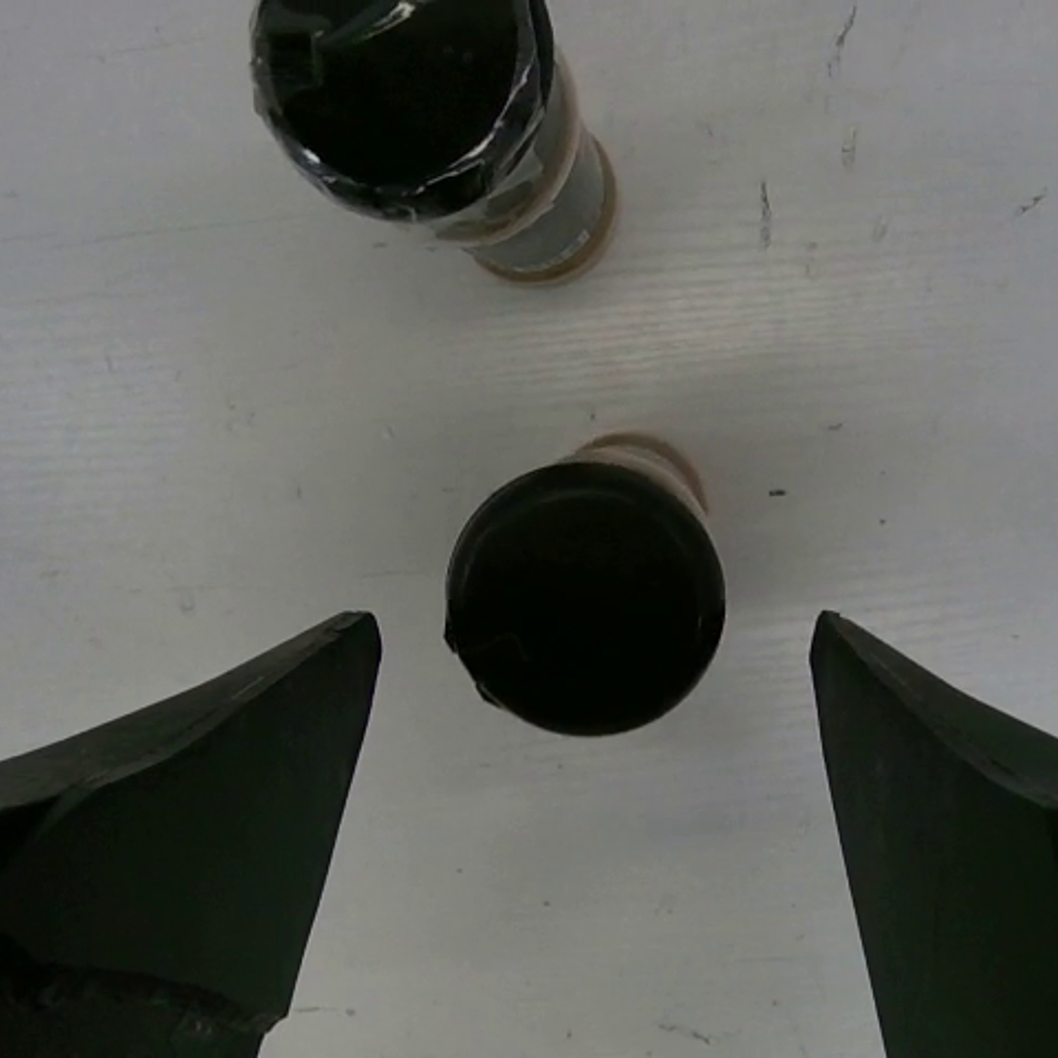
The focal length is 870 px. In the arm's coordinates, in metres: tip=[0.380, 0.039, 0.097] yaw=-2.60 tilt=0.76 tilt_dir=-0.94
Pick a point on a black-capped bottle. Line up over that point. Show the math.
Black-capped bottle: at (585, 600)
Going straight down, the gripper lands at: (592, 638)
Offset right in the image ≈ 0.002 m
Offset up in the image ≈ 0.011 m
Image right, in the arm's axes = (cos(yaw), sin(yaw)) = (cos(-2.60), sin(-2.60)) = (-0.857, -0.516)
Image up, in the arm's axes = (-sin(yaw), cos(yaw)) = (0.516, -0.857)
Move = offset right × image right + offset up × image up = 0.002 × (-0.857, -0.516) + 0.011 × (0.516, -0.857) = (0.004, -0.010) m
New position = tip + move = (0.380, 0.039) + (0.004, -0.010) = (0.384, 0.029) m
Distance to move = √(0.004² + (-0.010)²) = 0.011 m
Lined up already (within 0.02 m)? 0.011 < 0.02, so yes
